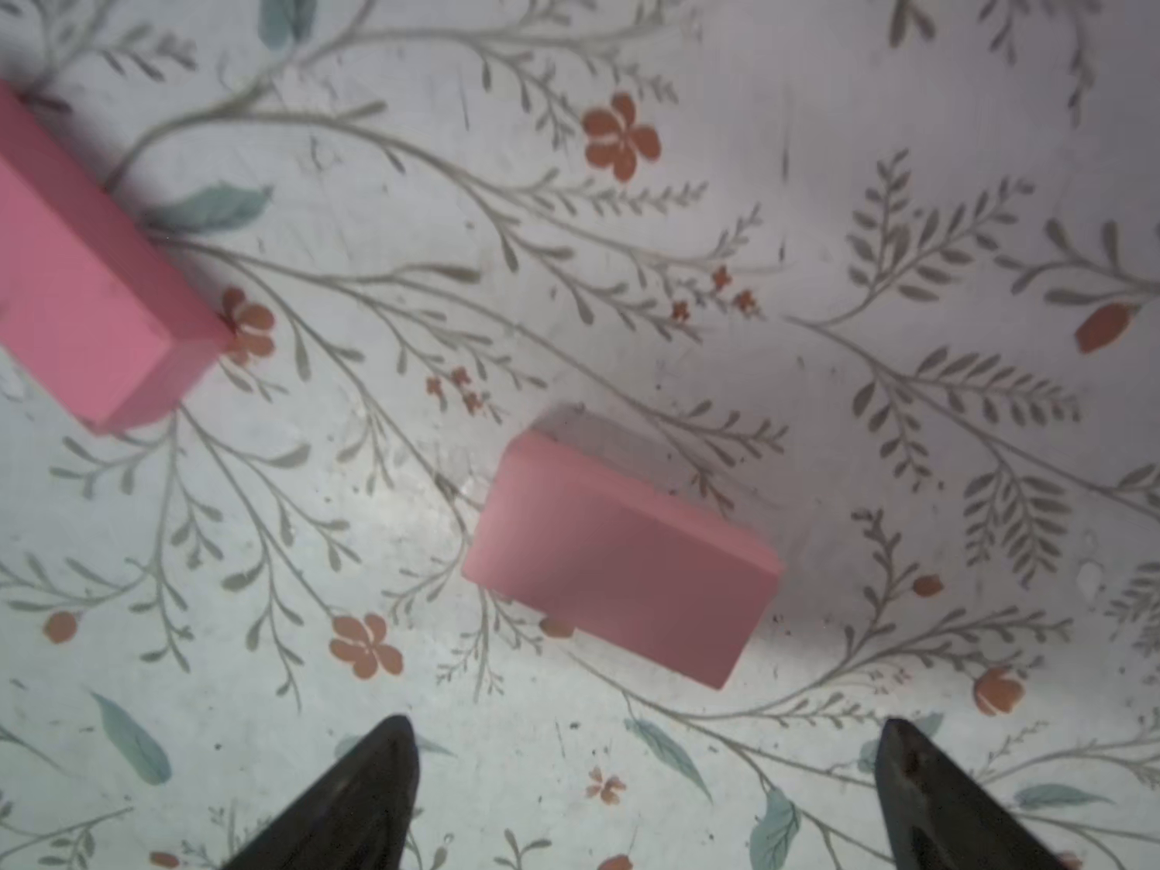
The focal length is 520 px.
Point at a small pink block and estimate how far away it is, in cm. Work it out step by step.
Location: (589, 547)
Edge pixels: (488, 499), (757, 622)
Apparent span = √((757 − 488)² + (622 − 499)²) = 296 px
Physical span ≈ 5.8 cm
Depth = focal length × physical span / apparent span = 520 × 5.8 / 296 = 10.2 cm
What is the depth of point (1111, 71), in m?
0.094
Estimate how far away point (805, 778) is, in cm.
13.4
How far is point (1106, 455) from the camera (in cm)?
11.1
